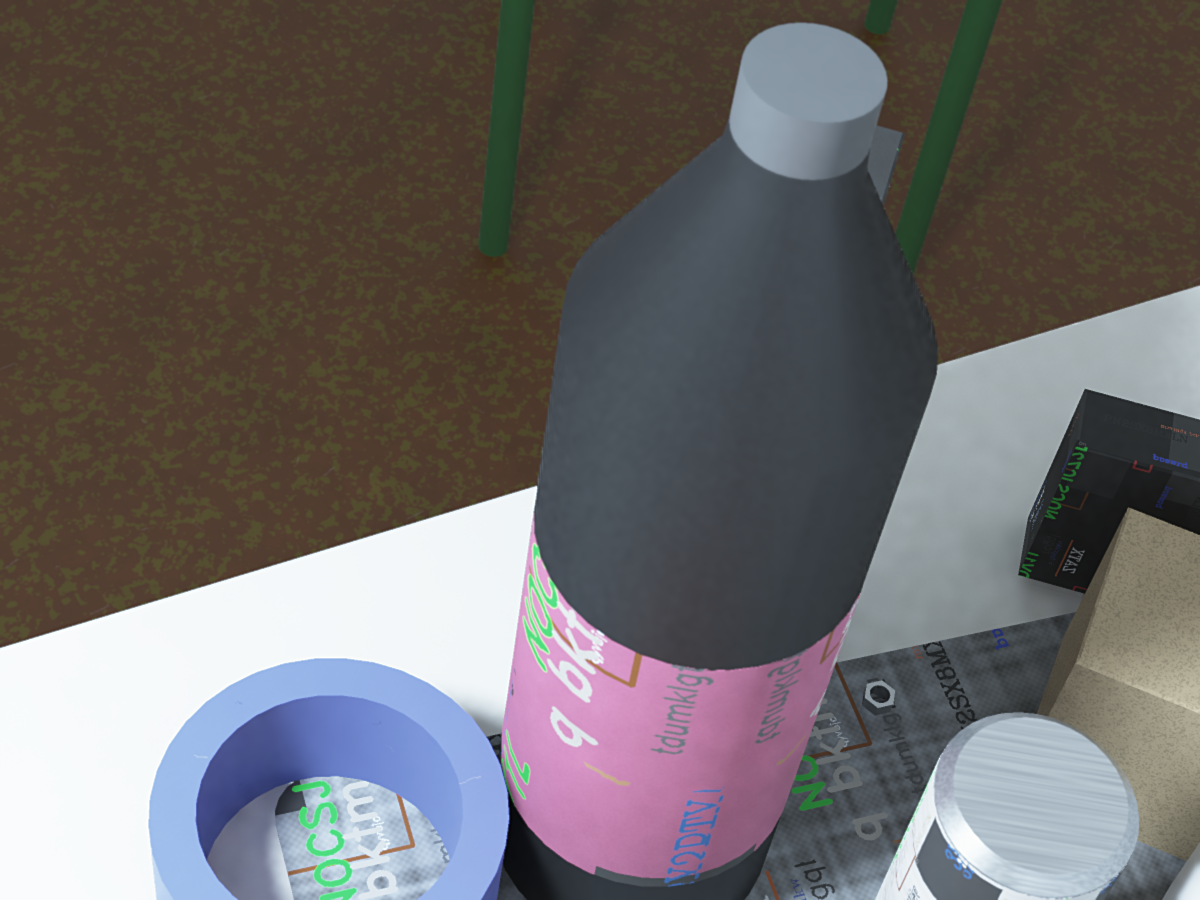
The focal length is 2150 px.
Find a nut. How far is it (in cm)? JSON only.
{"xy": [882, 691], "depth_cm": 71.7}
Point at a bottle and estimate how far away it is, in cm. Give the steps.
Position in the image: (711, 491)
Edge pixels: (543, 443), (894, 494)
Apparent span = √((894 − 543)² + (494 − 443)²) = 355 px
Actual span ≈ 8.5 cm
Depth = focal length × actual span / apparent span = 2150 × 8.5 / 355 = 51.5 cm
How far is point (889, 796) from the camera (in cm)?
69.5
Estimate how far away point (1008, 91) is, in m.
2.23
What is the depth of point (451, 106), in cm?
212.5
